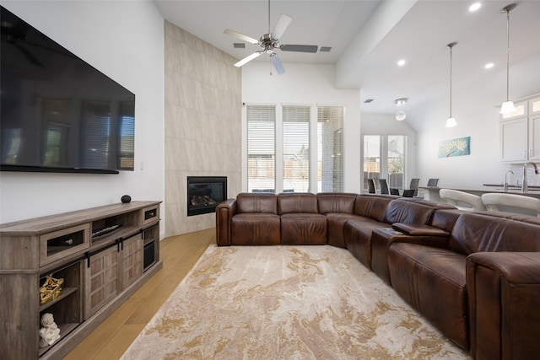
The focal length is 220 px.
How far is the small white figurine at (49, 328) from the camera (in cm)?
128.5
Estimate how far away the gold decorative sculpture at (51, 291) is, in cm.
134.0
